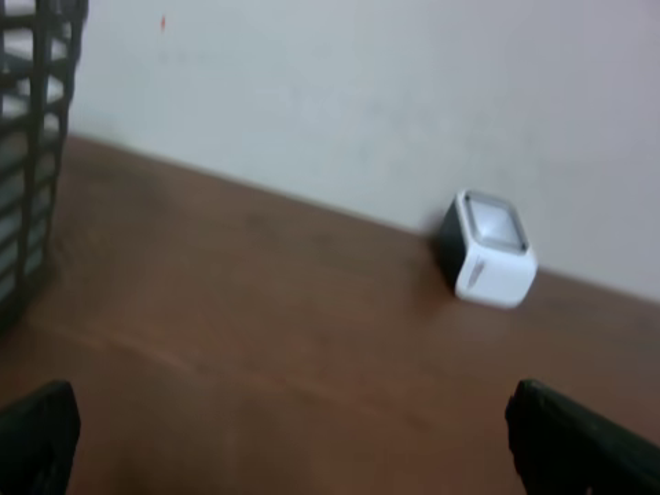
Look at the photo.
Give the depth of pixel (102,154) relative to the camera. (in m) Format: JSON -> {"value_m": 0.541}
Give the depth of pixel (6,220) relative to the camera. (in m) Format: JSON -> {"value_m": 0.217}
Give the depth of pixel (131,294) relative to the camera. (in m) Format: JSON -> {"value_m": 0.347}
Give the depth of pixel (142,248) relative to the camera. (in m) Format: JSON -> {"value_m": 0.406}
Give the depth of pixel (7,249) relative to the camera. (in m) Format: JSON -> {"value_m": 0.229}
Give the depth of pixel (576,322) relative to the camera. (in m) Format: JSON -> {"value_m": 0.566}
